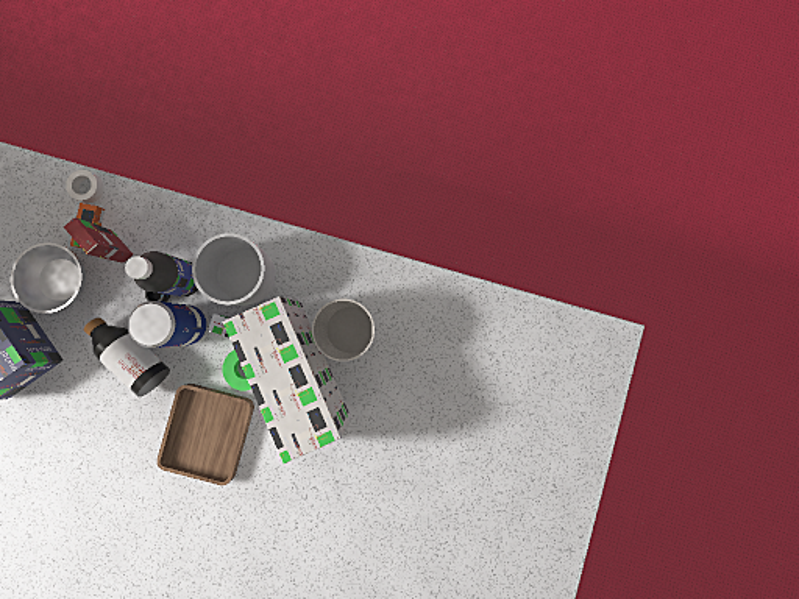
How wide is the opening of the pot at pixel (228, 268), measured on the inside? 0.097 meters
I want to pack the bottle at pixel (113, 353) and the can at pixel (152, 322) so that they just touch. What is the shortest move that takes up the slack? 0.028 meters
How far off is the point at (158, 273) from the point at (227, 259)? 0.133 meters
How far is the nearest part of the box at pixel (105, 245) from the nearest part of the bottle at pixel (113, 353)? 0.092 meters
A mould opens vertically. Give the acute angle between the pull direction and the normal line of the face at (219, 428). 0 degrees
